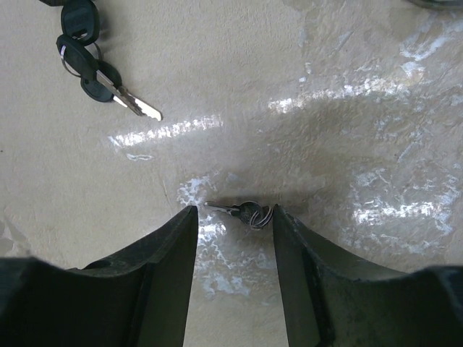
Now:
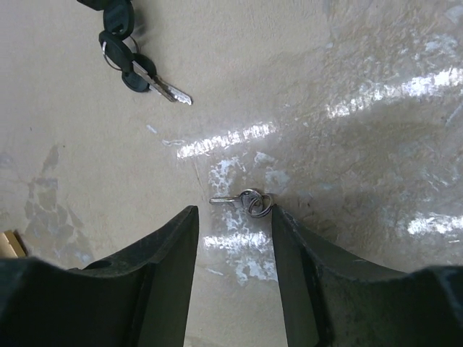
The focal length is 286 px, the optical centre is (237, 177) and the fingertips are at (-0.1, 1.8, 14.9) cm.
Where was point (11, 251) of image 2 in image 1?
out of view
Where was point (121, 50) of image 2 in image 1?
[84, 57]
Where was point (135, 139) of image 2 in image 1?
[94, 150]
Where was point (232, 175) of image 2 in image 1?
[202, 193]
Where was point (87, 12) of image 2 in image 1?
[36, 4]
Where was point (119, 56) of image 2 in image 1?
[80, 63]
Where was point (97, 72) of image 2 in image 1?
[48, 73]
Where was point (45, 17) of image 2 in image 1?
out of view
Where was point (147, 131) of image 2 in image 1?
[108, 143]
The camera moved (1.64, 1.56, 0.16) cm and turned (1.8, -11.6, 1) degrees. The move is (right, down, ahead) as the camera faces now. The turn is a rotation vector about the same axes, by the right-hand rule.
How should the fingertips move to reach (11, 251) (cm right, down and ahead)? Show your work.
In image 1: out of view, so can't triangulate
Depth by eye ≈ 27.6 cm
Right of the camera ≈ -22.1 cm
Down from the camera ≈ 7.3 cm
Offset = (right, down, depth) - fingertips = (-22.1, 7.3, 27.6) - (-0.1, 1.8, 14.9) = (-22.0, 5.5, 12.7) cm
Between the fingers? no
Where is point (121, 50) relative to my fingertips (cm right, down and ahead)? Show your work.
In image 1: (84, 57)
Lens distortion: small
Corrected for the turn = (84, 57) rotated by (-1.8, 11.6, -1) degrees = (152, 79)
Parallax in x = 152 - 121 = 31 px
Pixels from centre = 152 - 237 = -85 px
Depth = (focal length * move right - pixels from centre * move ahead) / parallax = (286 * 1.64 - (-85) * 0.16) / 31 = (469.04 - (-13.6)) / 31 = 482.64 / 31 = 15.6 cm
Right of the camera ≈ -6.4 cm
Down from the camera ≈ -7.1 cm
Offset = (right, down, depth) - fingertips = (-6.4, -7.1, 15.6) - (-0.1, 1.8, 14.9) = (-6.3, -8.9, 0.7) cm
Between the fingers? no
